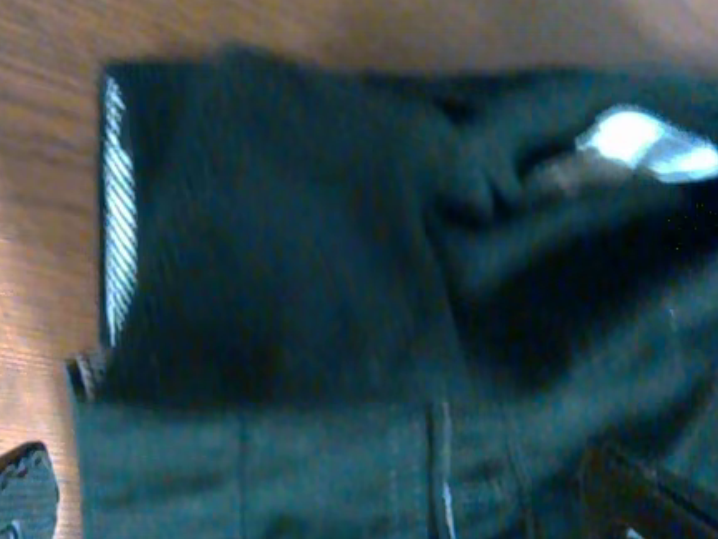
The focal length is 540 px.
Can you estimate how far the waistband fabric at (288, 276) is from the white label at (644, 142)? I get 5.8 in.
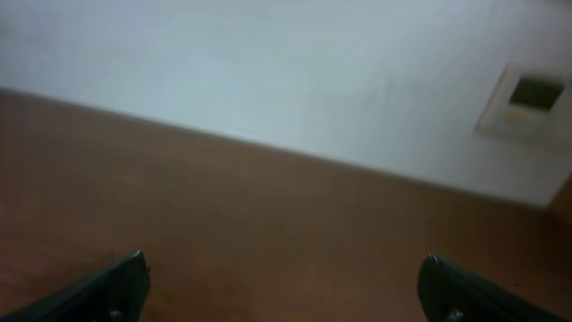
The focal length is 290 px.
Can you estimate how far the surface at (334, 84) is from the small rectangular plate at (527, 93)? I get 14.7 in.
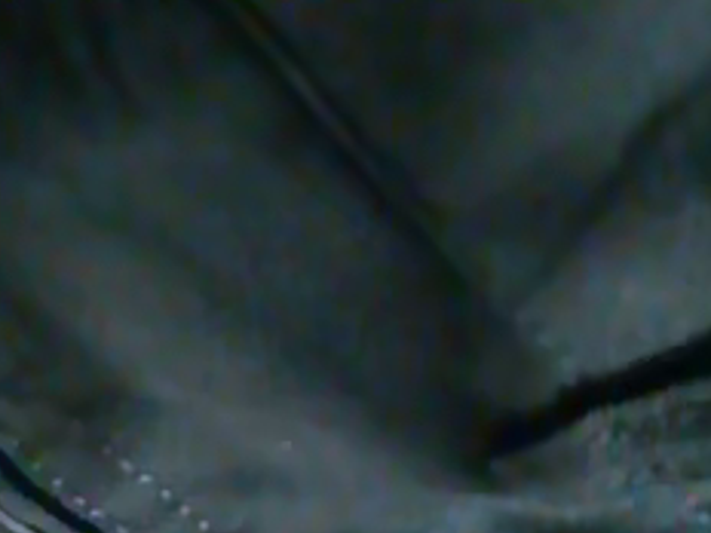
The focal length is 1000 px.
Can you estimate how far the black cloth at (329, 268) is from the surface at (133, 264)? I get 1.0 in.
